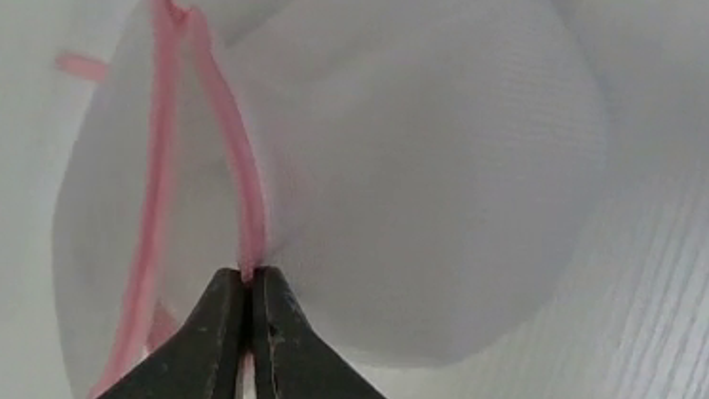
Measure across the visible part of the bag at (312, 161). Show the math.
Real size ≈ 25.0 cm
Edge pixels: (62, 186), (607, 132)
Apparent size = √((607 − 62)² + (186 − 132)²) = 548 px
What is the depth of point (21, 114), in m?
0.38
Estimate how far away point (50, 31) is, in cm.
37.7
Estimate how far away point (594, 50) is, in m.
0.29
